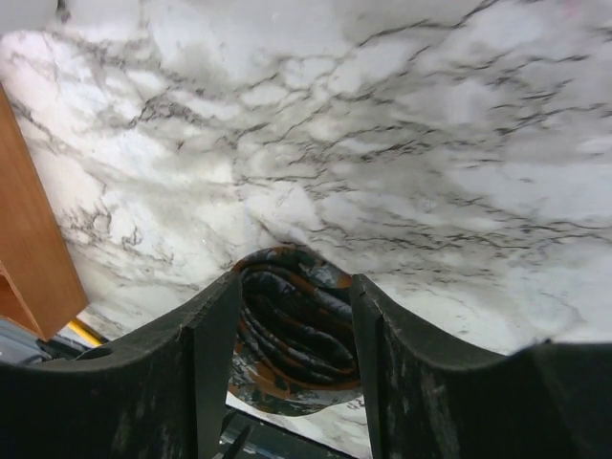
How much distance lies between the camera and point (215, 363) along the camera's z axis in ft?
0.363

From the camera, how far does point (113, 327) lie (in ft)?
1.269

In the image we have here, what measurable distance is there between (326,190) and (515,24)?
98 mm

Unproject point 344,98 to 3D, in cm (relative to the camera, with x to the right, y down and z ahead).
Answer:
(1.5, -5.4, 15.3)

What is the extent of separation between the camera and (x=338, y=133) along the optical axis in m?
0.163

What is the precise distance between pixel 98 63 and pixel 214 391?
7.01 inches

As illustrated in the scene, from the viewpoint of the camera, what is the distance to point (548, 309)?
17.1cm

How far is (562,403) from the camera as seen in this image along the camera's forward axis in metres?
0.031

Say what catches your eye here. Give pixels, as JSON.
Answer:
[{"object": "rolled tie", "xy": [297, 335]}]

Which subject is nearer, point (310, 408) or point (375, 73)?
point (375, 73)

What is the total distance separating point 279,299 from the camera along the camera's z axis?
194mm

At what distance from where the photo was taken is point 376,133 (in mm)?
156

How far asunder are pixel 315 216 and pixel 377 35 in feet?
0.294

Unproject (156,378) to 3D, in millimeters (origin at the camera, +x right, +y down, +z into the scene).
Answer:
(-28, 27, 69)

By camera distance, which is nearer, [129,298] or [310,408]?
[310,408]

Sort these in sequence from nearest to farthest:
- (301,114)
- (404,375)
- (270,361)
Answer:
(404,375) → (301,114) → (270,361)

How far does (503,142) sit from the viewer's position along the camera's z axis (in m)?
0.138

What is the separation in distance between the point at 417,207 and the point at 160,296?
23.1cm
